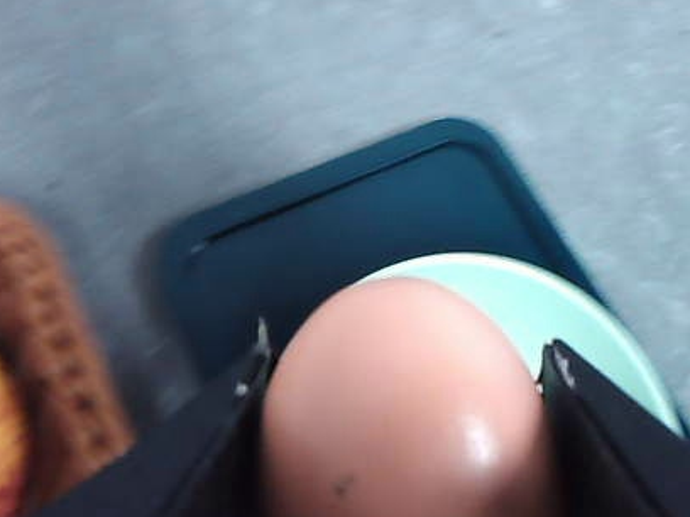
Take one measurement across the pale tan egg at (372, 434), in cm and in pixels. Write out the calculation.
Physical span ≈ 4.0 cm
Endpoints: (262, 434), (548, 434)
Span in the image = 548 - 262 = 286 px
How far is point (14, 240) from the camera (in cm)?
24.2
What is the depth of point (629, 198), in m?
0.375
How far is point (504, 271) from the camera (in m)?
0.279
